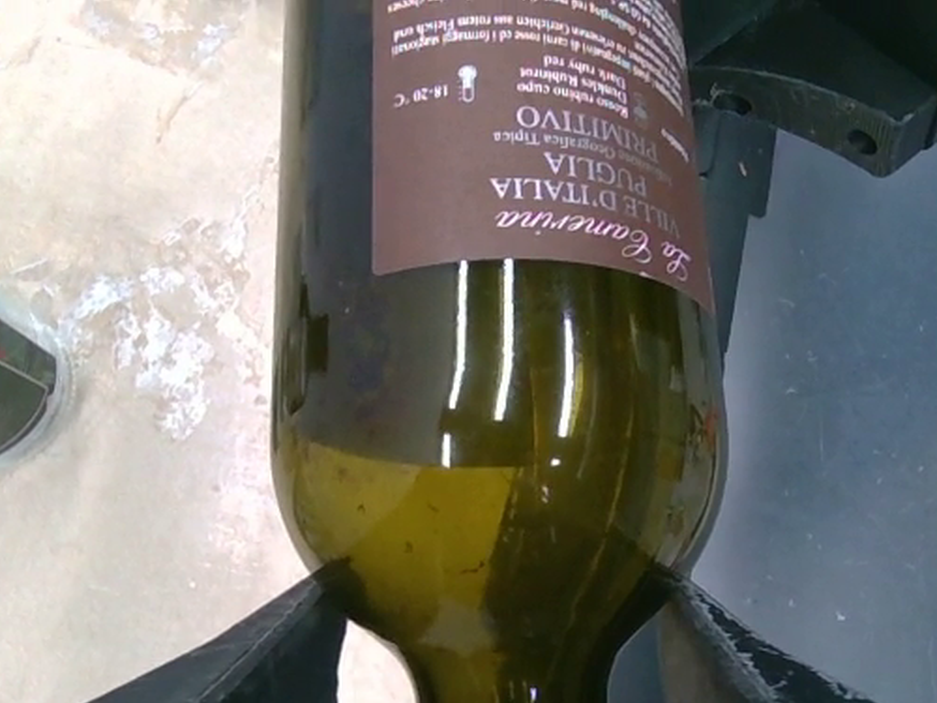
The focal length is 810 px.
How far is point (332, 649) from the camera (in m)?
0.13
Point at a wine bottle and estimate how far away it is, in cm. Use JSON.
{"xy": [499, 396], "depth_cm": 10.6}
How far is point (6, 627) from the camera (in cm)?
39.6
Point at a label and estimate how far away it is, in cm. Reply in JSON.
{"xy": [533, 137], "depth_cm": 11.2}
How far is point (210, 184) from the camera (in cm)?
45.1
